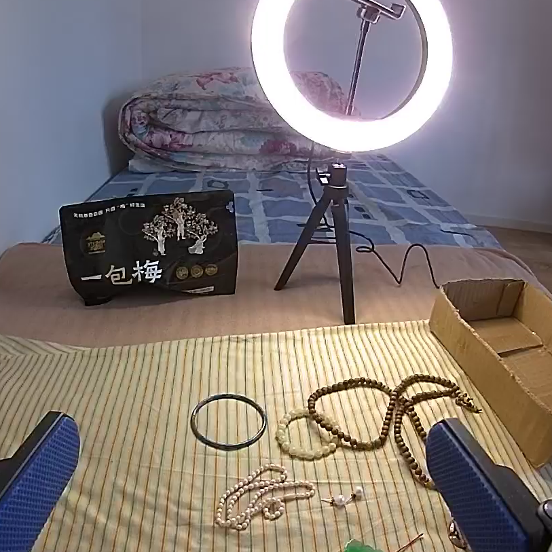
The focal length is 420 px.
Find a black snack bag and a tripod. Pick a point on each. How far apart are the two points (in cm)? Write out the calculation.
Black snack bag: pixel (172, 240), depth ~ 54.3 cm
Tripod: pixel (335, 185), depth ~ 50.2 cm
Offset in the image plane ~ 21.7 cm
Depth offset = 54.3 - 50.2 = 4.1 cm
Straight-line distance = sqrt(offset in the image plane**2 + depth offset**2) = sqrt(21.7**2 + 4.1**2) = 22.1 cm
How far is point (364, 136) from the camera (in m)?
0.466
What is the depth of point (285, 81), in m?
0.403
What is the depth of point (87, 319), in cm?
52.5
